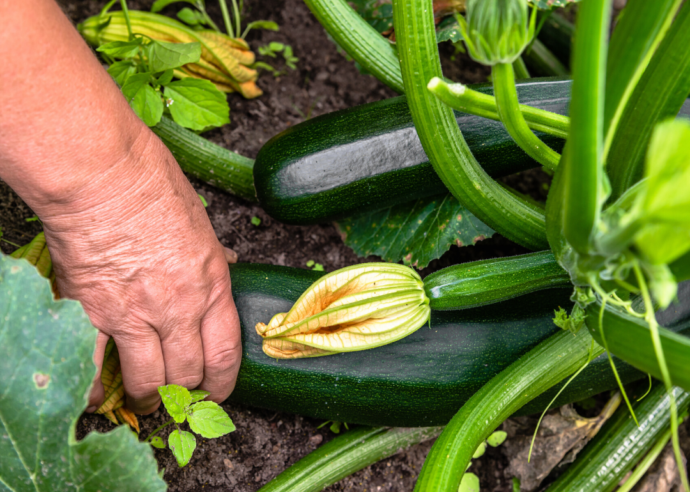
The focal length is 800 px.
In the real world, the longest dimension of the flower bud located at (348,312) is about 9.1cm.
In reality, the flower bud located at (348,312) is 4.4cm wide.
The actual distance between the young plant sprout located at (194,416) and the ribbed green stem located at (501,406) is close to 16.6cm.
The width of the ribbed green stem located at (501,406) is 2.1cm.
